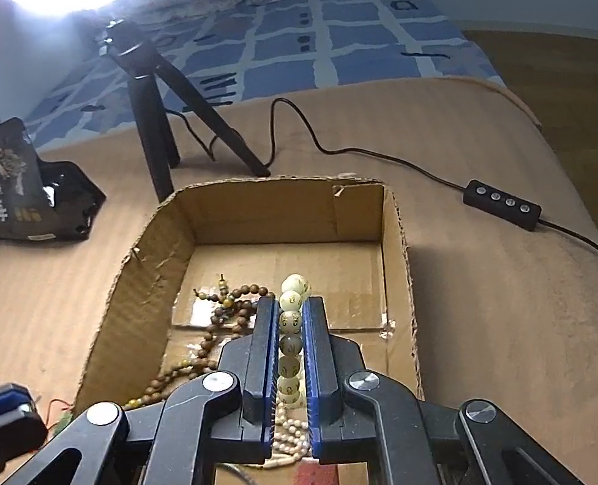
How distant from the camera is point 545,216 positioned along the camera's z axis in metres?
0.275

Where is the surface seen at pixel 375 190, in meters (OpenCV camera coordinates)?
(0.052, -0.035, 0.249)

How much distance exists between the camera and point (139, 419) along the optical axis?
0.071 metres

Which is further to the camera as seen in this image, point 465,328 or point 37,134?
point 37,134

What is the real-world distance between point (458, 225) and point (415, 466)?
26.0cm

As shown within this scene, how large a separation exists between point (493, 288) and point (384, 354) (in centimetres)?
9.4

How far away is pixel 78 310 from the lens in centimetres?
29.5

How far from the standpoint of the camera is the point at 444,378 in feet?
0.697

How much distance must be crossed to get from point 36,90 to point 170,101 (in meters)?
0.549

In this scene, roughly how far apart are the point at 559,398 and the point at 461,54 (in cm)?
51.4

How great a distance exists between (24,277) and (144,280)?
21.1 cm

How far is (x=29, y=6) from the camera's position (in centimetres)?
20.6

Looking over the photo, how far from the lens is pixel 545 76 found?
1007 millimetres

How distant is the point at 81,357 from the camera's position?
0.262m

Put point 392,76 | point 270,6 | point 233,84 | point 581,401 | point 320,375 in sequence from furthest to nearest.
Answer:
1. point 270,6
2. point 233,84
3. point 392,76
4. point 581,401
5. point 320,375

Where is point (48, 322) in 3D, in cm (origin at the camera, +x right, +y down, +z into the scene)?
(-23.1, 7.9, 29.0)

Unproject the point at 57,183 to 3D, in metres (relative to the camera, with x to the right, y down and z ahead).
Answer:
(-0.239, -0.054, 0.316)

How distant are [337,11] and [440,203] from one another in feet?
2.103

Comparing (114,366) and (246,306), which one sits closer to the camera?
(114,366)

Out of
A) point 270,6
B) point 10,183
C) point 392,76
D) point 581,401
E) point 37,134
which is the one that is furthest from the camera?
point 270,6

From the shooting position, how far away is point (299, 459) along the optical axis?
190 millimetres

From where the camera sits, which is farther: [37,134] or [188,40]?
[188,40]

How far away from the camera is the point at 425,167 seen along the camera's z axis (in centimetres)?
33.7
